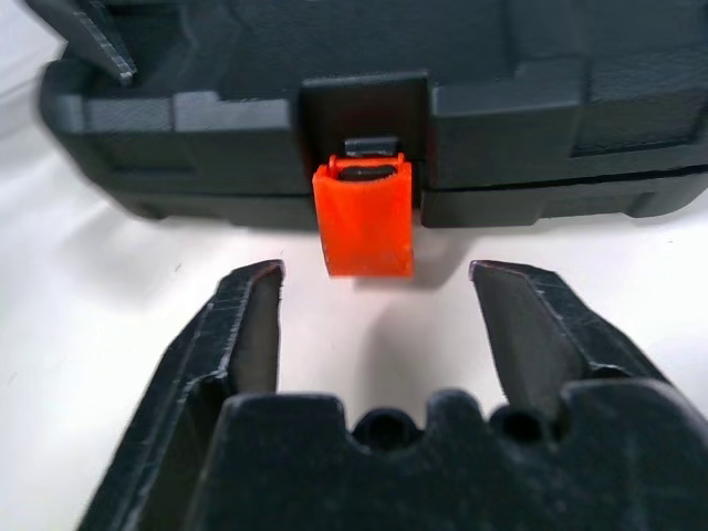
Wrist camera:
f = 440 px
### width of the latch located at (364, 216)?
2.7 cm wide.

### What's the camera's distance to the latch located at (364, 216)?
That's 12.2 cm.

